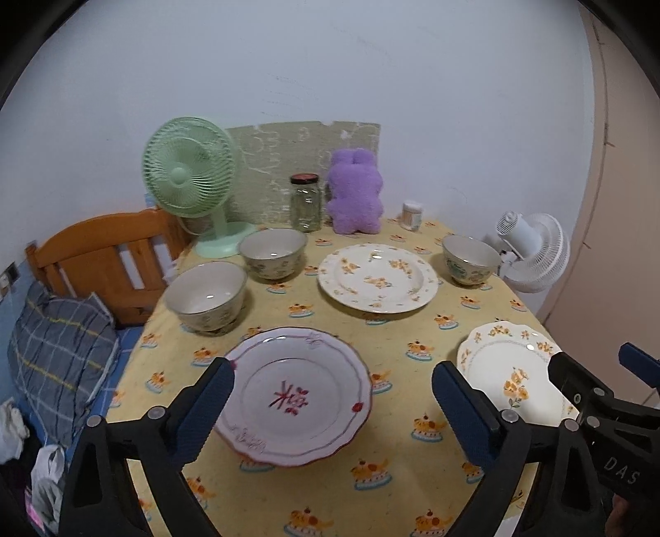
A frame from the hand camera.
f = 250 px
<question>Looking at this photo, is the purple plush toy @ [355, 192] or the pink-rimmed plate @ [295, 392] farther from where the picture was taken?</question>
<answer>the purple plush toy</answer>
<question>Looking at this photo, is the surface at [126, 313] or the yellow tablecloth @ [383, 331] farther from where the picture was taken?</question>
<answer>the surface at [126, 313]</answer>
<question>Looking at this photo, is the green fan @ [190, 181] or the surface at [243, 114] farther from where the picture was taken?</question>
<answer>the surface at [243, 114]</answer>
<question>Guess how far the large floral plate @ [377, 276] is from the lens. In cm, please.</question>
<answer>around 46.7 centimeters</answer>
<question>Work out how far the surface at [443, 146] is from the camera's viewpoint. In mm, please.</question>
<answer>around 612 millimeters</answer>
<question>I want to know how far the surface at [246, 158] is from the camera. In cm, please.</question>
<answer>around 57.9 centimeters</answer>
